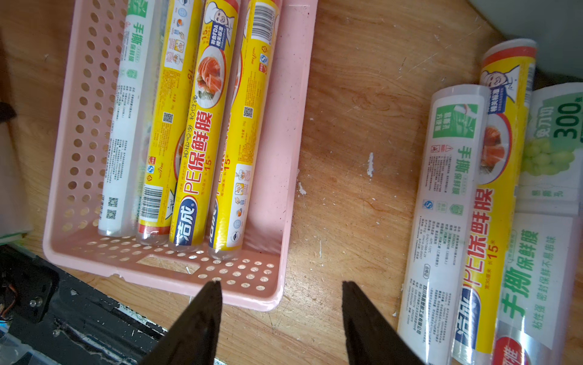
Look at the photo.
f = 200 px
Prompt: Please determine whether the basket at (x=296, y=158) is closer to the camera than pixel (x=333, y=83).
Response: Yes

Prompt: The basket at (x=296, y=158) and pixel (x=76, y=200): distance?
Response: 255 millimeters

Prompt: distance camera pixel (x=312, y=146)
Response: 264 millimeters

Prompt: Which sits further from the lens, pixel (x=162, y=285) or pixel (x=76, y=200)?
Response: Pixel (x=76, y=200)

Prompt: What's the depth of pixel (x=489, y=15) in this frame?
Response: 228 millimeters

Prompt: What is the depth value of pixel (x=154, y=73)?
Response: 253 millimeters

